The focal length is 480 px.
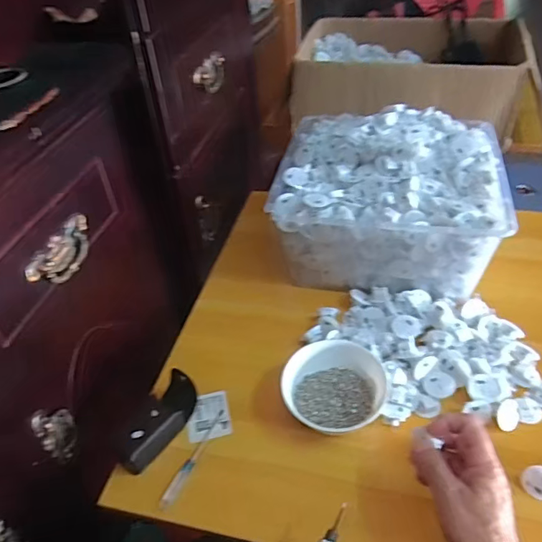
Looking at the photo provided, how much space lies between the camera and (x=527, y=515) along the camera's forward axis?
0.47m

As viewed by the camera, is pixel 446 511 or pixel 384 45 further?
pixel 384 45

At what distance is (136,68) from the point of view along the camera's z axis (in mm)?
529

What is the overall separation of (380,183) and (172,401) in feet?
1.25

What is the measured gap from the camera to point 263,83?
5.230 feet

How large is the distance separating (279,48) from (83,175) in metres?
1.24

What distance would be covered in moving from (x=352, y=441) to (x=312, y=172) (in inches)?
14.38

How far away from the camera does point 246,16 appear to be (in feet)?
2.53

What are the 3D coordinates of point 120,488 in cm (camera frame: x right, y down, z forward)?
(-15.7, 22.7, 50.1)

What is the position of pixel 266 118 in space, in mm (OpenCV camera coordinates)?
(-16, -512, 1614)

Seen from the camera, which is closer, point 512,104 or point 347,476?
point 347,476

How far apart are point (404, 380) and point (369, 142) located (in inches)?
12.99

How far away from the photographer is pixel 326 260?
654 mm

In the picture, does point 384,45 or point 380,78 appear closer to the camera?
point 380,78

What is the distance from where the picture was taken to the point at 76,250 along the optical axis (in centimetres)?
48.6

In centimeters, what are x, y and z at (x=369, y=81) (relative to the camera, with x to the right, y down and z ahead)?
(17.9, -34.6, 87.5)

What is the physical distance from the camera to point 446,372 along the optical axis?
0.56 meters

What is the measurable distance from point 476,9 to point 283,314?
4.301 feet

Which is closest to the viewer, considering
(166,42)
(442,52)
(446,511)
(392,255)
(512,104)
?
(446,511)

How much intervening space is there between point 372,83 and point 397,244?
41.6cm

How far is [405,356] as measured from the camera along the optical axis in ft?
1.90

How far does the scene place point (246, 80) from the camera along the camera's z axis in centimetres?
81.3

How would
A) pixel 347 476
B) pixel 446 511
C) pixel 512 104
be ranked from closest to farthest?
1. pixel 446 511
2. pixel 347 476
3. pixel 512 104
